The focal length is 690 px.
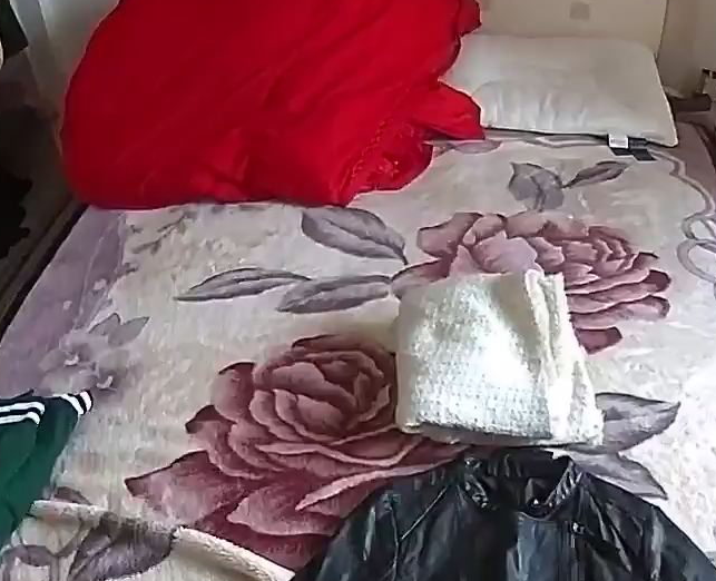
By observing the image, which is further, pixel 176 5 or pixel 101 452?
pixel 176 5

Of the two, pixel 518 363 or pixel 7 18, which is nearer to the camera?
pixel 518 363

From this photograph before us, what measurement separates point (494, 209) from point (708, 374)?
1.612 feet

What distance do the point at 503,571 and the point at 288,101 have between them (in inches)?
36.51

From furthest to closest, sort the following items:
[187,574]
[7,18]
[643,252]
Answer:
[7,18] > [643,252] > [187,574]

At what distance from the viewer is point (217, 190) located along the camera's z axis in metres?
1.29

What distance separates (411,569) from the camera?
692 millimetres

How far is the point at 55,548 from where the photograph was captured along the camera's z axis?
782 mm

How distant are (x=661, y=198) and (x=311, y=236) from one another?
0.69 m

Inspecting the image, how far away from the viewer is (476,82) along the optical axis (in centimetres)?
149.0

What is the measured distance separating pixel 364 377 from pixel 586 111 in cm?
87.9

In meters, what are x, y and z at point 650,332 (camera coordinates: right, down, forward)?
(0.447, 0.047, 0.991)

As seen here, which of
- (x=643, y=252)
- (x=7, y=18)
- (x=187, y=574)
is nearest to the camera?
(x=187, y=574)

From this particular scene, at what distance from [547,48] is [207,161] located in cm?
84.6

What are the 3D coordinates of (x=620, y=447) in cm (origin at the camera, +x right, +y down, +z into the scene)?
(34.1, 19.3, 82.7)

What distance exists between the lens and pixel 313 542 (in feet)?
2.47

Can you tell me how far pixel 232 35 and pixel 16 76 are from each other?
898 mm

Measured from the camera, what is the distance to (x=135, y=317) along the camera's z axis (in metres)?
1.08

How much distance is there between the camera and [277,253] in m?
1.17

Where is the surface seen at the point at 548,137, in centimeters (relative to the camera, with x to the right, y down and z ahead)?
(40.1, -35.1, 144.6)

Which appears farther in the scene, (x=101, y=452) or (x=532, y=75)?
(x=532, y=75)

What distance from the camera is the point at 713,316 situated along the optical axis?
40.18 inches

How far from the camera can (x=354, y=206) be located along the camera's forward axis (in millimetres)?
1264
